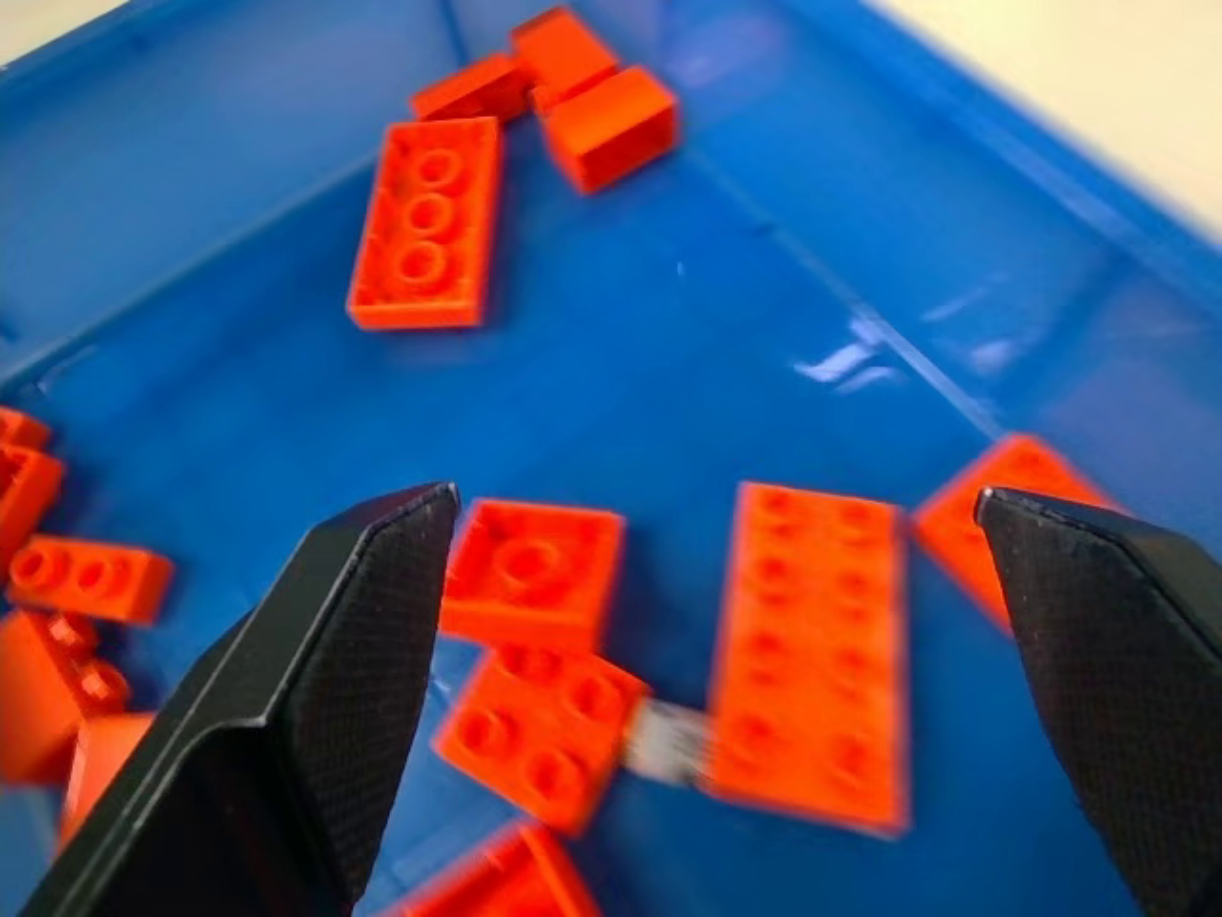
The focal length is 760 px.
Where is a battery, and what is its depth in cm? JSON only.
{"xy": [667, 742], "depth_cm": 14.0}
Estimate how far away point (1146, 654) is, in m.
0.070
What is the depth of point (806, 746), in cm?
12.9
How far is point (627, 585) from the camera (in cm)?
15.6
